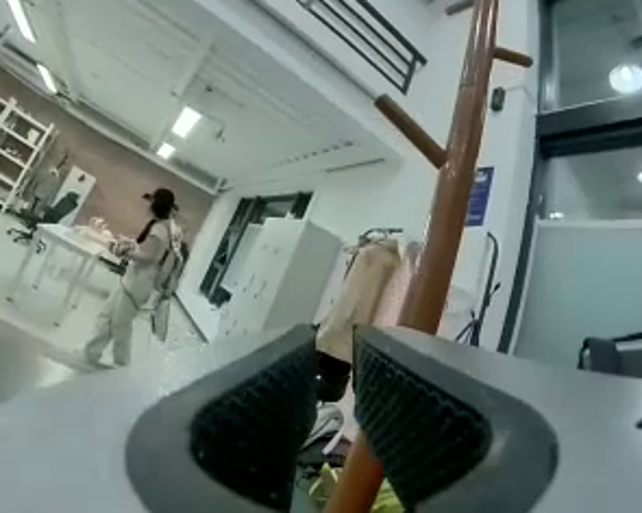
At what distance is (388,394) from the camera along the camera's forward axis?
0.323 feet

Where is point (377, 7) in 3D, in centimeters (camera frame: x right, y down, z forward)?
(60.4, -260.1, 277.3)

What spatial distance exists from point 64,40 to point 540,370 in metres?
5.390

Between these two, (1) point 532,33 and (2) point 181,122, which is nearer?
(1) point 532,33

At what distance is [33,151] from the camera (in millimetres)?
4697

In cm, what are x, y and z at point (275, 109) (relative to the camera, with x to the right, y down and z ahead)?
(-51.5, -157.9, 330.1)

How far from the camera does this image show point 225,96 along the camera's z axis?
3.377 m

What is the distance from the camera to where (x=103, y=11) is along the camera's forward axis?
2.381 meters

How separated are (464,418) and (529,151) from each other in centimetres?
269.8

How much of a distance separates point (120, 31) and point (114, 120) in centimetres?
305.0

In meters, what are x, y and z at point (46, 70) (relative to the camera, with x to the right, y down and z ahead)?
(-4.619, -2.741, 3.918)

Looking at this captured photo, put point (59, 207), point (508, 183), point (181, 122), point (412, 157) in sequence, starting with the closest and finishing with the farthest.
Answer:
point (508, 183), point (412, 157), point (181, 122), point (59, 207)

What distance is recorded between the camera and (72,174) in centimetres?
507.4

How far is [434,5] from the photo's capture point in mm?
3211

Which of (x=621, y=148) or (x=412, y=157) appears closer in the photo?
(x=621, y=148)

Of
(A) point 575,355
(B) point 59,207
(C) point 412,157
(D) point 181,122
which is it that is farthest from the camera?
(B) point 59,207

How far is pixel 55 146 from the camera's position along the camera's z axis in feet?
15.962

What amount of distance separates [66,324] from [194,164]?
169.36 inches

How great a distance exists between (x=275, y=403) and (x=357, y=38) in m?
3.331

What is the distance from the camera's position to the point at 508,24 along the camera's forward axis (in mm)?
2329

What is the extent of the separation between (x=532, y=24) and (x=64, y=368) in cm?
479.0

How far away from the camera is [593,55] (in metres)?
1.929

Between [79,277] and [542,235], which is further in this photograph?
[79,277]
